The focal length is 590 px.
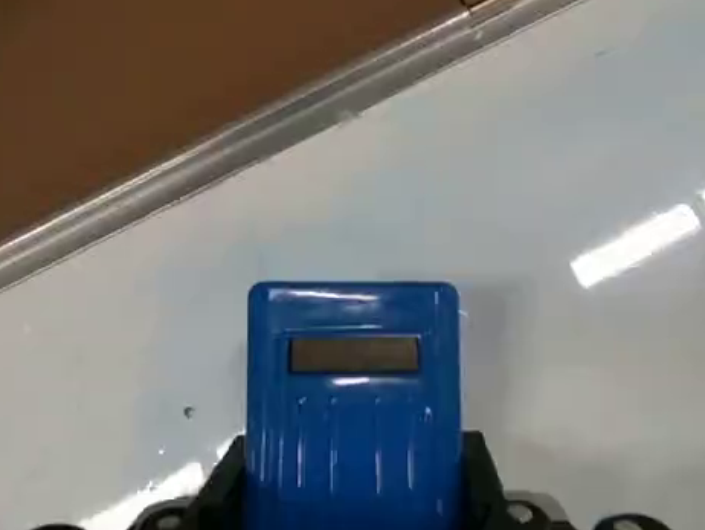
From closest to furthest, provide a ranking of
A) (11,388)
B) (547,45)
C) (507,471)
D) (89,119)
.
(507,471) < (547,45) < (11,388) < (89,119)

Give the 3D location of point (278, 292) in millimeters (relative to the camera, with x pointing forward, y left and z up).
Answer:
(134, 16, -6)

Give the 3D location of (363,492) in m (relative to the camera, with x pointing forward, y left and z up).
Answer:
(0.128, -0.003, -0.049)

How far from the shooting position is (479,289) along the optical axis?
0.576 ft

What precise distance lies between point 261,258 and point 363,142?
0.051 meters

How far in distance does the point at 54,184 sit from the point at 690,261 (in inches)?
8.71

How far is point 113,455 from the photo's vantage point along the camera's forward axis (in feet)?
0.633

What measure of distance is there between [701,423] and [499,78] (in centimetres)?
11.9

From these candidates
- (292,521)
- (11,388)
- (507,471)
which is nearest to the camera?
(292,521)

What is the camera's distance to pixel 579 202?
0.173 metres

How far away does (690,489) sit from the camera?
15.0 cm

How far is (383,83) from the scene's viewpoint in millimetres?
196

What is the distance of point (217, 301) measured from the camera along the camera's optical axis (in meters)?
0.196

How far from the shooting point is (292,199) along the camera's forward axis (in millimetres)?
197

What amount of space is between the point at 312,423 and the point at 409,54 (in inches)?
4.96

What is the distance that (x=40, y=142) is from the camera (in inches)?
9.22

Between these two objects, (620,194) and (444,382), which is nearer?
(444,382)

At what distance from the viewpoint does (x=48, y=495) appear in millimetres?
196

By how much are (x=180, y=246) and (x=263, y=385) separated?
8.8 centimetres

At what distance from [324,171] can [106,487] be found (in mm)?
121

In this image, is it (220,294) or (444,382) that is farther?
(220,294)

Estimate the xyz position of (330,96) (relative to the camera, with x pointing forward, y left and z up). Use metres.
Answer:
(0.198, 0.007, 0.057)

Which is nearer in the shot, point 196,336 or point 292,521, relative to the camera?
point 292,521
